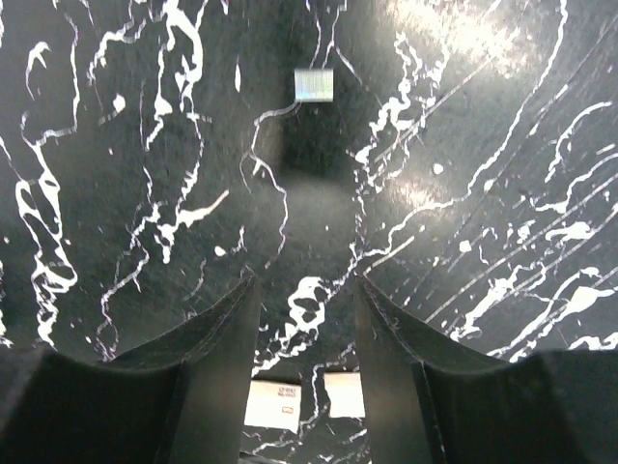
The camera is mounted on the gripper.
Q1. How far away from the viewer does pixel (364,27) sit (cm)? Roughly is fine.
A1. 15 centimetres

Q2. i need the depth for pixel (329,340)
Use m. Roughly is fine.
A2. 0.25 metres

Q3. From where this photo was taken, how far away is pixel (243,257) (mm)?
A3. 220 millimetres

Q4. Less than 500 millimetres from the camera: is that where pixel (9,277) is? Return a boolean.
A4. true

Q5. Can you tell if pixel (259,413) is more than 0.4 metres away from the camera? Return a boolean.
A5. false

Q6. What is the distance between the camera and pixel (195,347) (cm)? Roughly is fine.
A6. 8 centimetres

